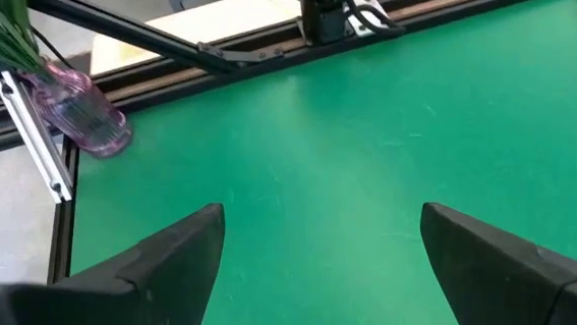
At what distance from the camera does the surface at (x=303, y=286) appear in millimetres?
314 millimeters.
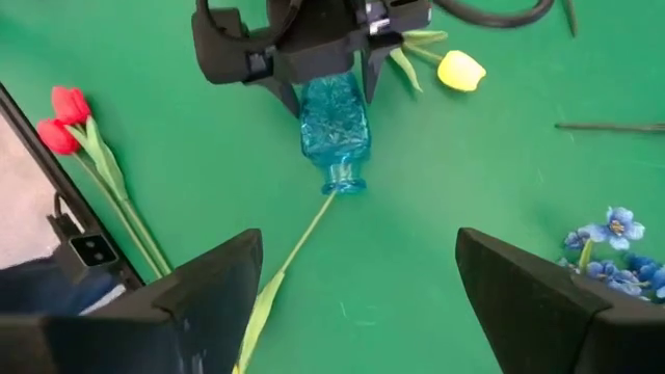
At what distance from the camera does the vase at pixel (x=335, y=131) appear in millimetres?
348 millimeters.
